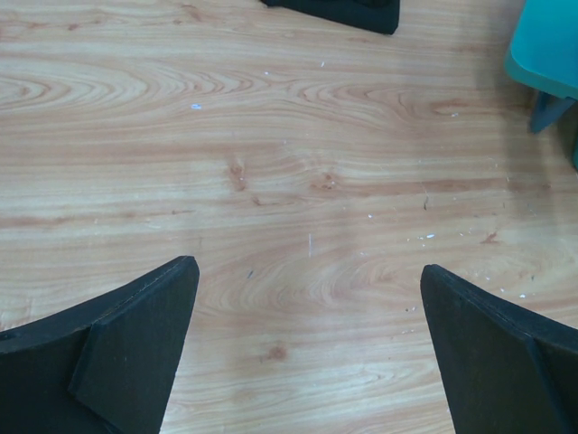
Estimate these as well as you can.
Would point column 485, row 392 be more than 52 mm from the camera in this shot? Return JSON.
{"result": true}
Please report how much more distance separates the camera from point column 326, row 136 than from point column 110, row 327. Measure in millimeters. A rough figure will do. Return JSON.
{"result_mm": 320}
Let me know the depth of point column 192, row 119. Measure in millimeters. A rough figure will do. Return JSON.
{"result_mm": 384}
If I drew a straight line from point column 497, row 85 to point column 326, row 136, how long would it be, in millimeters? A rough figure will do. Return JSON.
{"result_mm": 241}
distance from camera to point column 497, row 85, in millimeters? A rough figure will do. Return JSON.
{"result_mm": 470}
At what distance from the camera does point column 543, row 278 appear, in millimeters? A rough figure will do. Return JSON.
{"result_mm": 423}
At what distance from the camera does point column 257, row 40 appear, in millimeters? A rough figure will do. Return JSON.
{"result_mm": 417}
